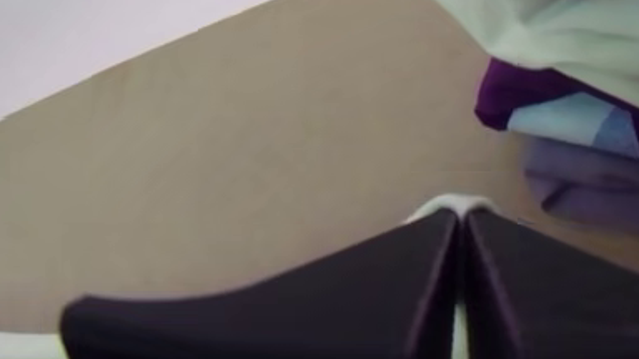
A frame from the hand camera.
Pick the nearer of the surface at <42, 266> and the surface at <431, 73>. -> The surface at <431, 73>.
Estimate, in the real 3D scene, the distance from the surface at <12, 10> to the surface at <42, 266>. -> 226 millimeters.
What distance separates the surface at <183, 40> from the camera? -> 369 millimeters.
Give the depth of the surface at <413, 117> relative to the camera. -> 258 millimeters.
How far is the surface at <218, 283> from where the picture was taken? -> 283 millimeters.
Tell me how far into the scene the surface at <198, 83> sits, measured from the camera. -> 344 millimeters.
